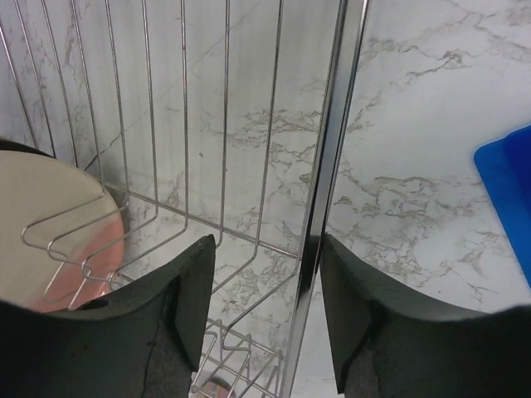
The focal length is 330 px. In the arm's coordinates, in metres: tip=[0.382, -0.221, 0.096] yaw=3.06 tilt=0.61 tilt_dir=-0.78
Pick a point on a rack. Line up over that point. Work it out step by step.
Rack: at (255, 366)
Where the gripper would land: (327, 175)
Offset right in the picture ~ -0.059 m
Offset up in the picture ~ -0.229 m
Picture right, in the arm's axes = (cos(yaw), sin(yaw)) = (cos(3.06), sin(3.06)) = (-0.997, 0.082)
Picture up, in the arm's axes = (-sin(yaw), cos(yaw)) = (-0.082, -0.997)
Move = offset right * picture right + offset up * picture up = -0.059 * (-0.997, 0.082) + (-0.229) * (-0.082, -0.997) = (0.078, 0.223) m
Target = tip + move = (0.382, -0.221) + (0.078, 0.223) = (0.460, 0.002) m
Distance to move = sqrt(0.078**2 + 0.223**2) = 0.236 m
Already lined up (within 0.02 m)? 0.236 >= 0.02, so no
